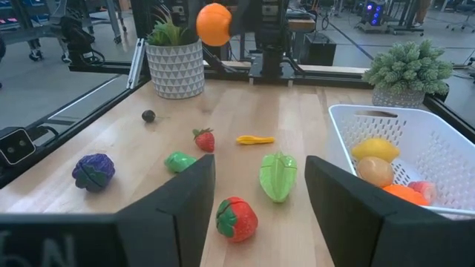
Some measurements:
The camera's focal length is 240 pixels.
Prompt: Split the photo with one vertical cut so the yellow lemon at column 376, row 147 and the tiny dark fruit at column 149, row 114 land in different parts: is the yellow lemon in the left or right part?
Response: Right.

Prompt: A gripper sweeps horizontally across the image from the left edge to the right edge. Which does it pass first, the large strawberry at column 236, row 218 or the yellow lemon?
Response: The large strawberry.

Prompt: If the gripper swept sideways toward the tiny dark fruit at column 149, row 114, which of its sides, left or right, would the gripper reach last, as seen from the camera?
Response: Left.

